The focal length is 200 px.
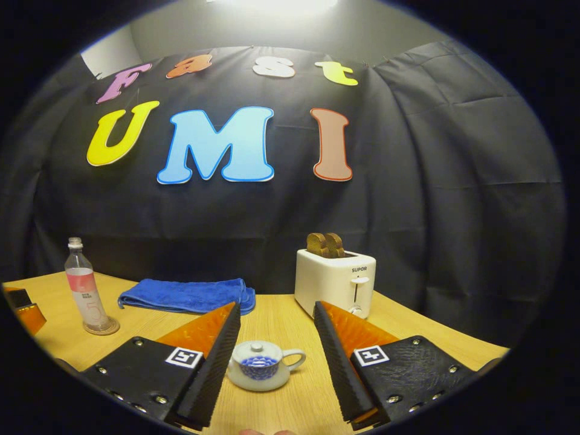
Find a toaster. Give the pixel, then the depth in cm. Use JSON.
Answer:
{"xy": [335, 280], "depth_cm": 32.7}

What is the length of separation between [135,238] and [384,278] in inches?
32.67

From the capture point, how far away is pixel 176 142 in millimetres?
484

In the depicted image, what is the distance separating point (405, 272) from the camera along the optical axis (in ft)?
1.812

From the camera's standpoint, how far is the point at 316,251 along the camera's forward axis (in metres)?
0.430

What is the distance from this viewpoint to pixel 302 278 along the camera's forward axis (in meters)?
0.442

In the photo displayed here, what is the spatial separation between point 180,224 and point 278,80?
71.9 cm

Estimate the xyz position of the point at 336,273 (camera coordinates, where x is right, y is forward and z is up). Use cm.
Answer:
(8.6, 32.8, -11.4)

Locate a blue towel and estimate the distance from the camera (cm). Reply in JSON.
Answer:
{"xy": [187, 295], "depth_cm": 41.2}

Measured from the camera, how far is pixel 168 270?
47.9 centimetres

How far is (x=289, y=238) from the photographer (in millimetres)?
557

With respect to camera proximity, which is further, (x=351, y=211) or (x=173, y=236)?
(x=351, y=211)

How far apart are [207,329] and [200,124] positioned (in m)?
0.641

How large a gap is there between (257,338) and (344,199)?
0.508m

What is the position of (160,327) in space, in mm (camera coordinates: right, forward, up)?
(-263, 267, -258)

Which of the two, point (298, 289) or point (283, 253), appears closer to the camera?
point (298, 289)

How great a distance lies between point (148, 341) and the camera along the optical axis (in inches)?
2.15

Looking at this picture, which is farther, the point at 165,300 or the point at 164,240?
the point at 164,240

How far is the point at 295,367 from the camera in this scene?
188mm
